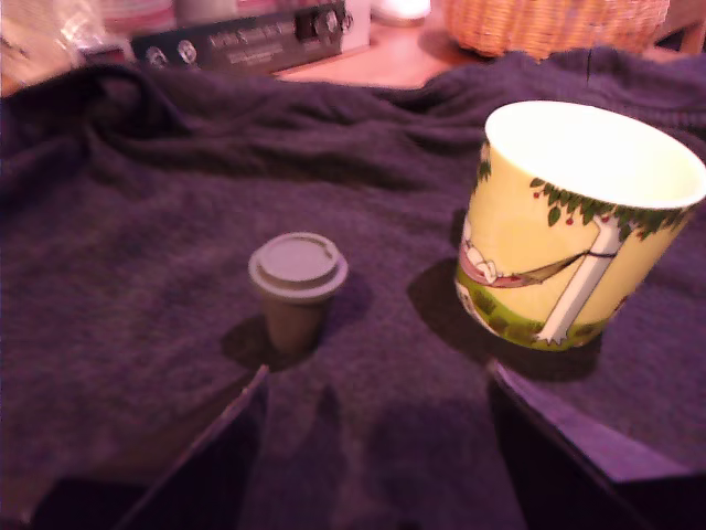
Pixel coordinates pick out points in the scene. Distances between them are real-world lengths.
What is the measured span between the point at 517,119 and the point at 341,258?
97 millimetres

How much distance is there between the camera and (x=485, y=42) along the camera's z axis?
1.674ft

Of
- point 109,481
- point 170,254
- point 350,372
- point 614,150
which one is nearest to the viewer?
point 109,481

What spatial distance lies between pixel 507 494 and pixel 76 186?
26.2 cm

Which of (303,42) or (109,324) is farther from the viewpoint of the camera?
(303,42)

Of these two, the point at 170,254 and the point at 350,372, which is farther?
the point at 170,254

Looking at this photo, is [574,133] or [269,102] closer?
[574,133]

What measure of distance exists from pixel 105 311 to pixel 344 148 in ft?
0.53

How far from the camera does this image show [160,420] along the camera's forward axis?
17.0 cm

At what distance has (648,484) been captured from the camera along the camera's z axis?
6.6 cm

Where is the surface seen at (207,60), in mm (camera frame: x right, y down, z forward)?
(-116, -164, 393)

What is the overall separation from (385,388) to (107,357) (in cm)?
10.6

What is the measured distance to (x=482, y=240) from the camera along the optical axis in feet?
0.66

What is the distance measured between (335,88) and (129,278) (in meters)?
0.20

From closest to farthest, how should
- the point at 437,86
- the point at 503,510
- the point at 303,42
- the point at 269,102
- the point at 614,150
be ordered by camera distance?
the point at 503,510 < the point at 614,150 < the point at 269,102 < the point at 437,86 < the point at 303,42

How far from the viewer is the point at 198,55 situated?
385 millimetres

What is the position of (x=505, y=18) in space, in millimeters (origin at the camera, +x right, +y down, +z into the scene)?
(145, -244, 486)

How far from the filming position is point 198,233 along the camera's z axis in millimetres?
255

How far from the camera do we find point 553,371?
7.95 inches

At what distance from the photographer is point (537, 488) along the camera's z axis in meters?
0.10

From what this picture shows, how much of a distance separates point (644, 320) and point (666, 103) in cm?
18.2

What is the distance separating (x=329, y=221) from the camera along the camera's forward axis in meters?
0.27

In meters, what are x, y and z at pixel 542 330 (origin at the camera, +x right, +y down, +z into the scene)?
(0.076, 0.025, 0.204)
